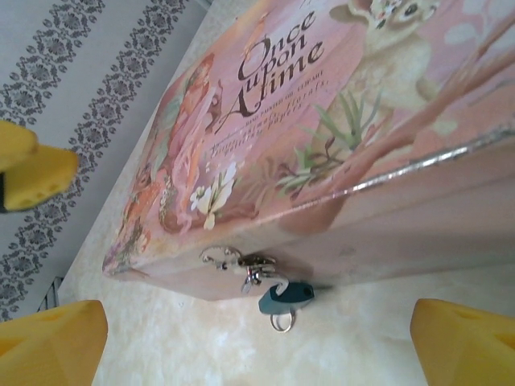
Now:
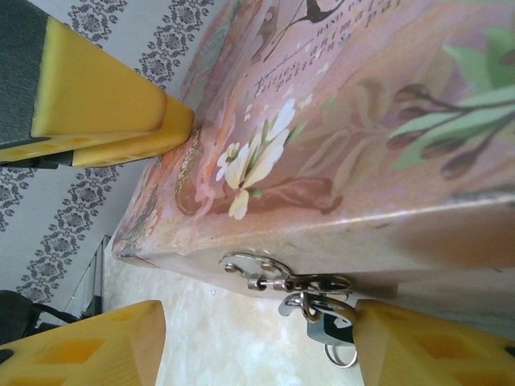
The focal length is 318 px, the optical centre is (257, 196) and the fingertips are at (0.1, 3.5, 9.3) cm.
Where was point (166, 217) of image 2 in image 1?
[156, 237]
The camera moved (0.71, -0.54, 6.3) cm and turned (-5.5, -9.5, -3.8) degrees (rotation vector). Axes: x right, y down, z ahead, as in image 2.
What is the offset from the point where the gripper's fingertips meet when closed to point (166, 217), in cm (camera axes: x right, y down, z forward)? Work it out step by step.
Match in image 1: (156, 237)
Lens distortion: small
Without the rotation = (156, 237) rotated by (5.5, 9.5, 3.8) degrees = (211, 200)
Shift in x = 211 - 166 = 45 px
Pixels from centre = 211 - 257 = -46 px
Depth = (focal length · move right - pixels from centre · move ahead) / shift = (318 · 0.71 - (-46) · 6.3) / 45 = (225.78 - (-289.8)) / 45 = 515.58 / 45 = 11.5 cm
Right of the camera = (x - centre x) · depth / focal length = (166 - 257) · 11.5 / 318 = -3.3 cm
Down from the camera = (y - centre y) · depth / focal length = (217 - 196) · 11.5 / 318 = 0.8 cm
Offset = (right, down, depth) - fingertips = (-3.3, 0.8, 11.5) - (0.1, 3.5, 9.3) = (-3.4, -2.7, 2.2) cm
Between the fingers? no
